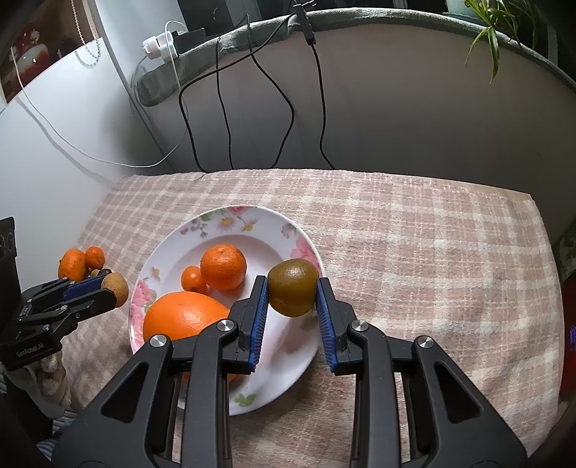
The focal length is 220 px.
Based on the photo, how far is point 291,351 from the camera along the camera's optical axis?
0.408ft

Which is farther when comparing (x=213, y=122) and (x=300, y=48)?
(x=213, y=122)

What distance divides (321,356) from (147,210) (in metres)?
0.33

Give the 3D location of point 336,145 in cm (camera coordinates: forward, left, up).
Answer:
(37.5, -8.4, 14.6)

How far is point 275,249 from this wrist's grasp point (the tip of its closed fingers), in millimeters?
56

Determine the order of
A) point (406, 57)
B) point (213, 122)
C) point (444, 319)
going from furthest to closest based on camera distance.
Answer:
point (213, 122) → point (406, 57) → point (444, 319)

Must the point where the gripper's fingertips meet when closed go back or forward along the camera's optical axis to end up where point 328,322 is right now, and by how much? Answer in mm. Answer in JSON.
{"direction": "back", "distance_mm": 46}

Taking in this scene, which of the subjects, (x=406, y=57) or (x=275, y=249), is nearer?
(x=275, y=249)

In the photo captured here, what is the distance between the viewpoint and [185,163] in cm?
55.9

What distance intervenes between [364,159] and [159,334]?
39.5cm

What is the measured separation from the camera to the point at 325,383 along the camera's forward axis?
4.88 inches

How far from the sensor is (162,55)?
28.9 centimetres

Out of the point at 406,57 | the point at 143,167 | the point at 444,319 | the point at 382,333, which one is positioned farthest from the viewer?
the point at 143,167

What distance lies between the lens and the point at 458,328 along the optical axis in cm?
11.8

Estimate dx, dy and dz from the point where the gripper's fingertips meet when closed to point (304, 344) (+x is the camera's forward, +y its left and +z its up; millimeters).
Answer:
(-7, -8, -35)

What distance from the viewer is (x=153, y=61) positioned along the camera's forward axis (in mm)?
415

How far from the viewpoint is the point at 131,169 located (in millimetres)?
479

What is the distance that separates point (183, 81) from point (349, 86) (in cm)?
32.2

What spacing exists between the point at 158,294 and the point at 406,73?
41.1 centimetres

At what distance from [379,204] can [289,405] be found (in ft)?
0.65

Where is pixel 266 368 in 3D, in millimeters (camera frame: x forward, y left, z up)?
(123, 15, -92)

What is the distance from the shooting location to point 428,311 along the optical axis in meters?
0.14

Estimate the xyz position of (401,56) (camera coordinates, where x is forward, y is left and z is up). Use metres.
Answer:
(0.210, -0.155, 0.237)

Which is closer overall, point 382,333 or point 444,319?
point 382,333

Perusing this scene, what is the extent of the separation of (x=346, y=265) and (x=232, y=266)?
93mm

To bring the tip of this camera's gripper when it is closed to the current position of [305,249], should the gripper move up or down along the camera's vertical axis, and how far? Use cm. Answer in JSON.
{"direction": "up", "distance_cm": 2.0}

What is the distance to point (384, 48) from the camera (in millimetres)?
210
